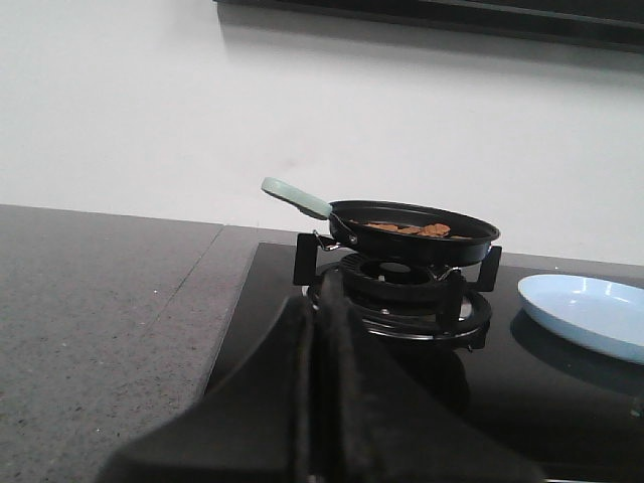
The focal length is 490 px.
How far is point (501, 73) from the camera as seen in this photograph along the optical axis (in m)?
0.708

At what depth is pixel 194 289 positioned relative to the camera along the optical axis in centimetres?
48.2

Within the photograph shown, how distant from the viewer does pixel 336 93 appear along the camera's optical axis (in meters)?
0.710

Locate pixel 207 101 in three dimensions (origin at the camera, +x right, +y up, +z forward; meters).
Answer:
(-0.164, 0.169, 0.708)

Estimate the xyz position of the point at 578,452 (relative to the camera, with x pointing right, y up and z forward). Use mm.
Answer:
(147, -134, 287)

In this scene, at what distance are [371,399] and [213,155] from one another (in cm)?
68.5

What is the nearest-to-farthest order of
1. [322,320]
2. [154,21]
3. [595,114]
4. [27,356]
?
[322,320] < [27,356] < [154,21] < [595,114]

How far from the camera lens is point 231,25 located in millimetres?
683

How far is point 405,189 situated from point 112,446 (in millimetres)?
566

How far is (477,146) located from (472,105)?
0.061 metres

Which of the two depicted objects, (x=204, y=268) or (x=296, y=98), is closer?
(x=204, y=268)

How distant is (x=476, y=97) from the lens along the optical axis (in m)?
0.716

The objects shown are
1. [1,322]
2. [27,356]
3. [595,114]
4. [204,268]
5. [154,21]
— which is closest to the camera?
[27,356]

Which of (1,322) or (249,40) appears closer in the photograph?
(1,322)

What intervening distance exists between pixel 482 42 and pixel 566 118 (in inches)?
6.60

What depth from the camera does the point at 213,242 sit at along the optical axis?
654mm

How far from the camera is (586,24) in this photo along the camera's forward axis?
66.8 centimetres

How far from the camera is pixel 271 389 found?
0.076 metres

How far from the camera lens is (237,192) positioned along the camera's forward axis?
2.436 feet

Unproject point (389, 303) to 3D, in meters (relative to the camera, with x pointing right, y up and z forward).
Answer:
(0.059, -0.074, 0.437)

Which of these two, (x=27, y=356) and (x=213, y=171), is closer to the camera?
(x=27, y=356)

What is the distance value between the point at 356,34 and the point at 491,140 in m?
0.249

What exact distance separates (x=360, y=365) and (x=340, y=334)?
17mm
